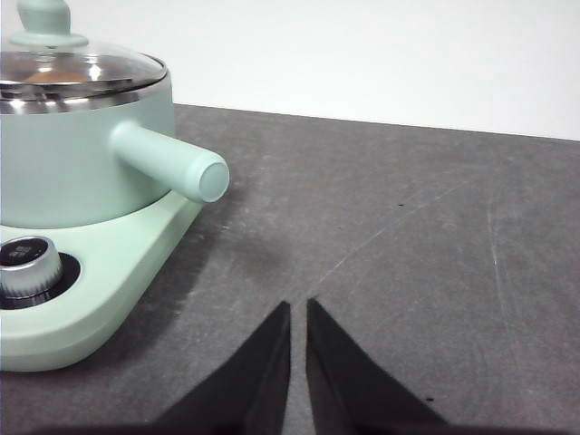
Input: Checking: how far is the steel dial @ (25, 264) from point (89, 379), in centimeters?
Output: Roughly 7.9 centimeters in a straight line.
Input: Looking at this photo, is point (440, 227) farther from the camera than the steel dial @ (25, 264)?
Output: yes
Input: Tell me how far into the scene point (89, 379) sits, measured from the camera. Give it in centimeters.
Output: Somewhere near 24.3 centimeters.
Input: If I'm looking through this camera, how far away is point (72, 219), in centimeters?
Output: I'd estimate 27.8 centimeters.
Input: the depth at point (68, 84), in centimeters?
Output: 24.5 centimeters from the camera.
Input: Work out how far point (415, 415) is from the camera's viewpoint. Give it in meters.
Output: It's about 0.068 meters away.
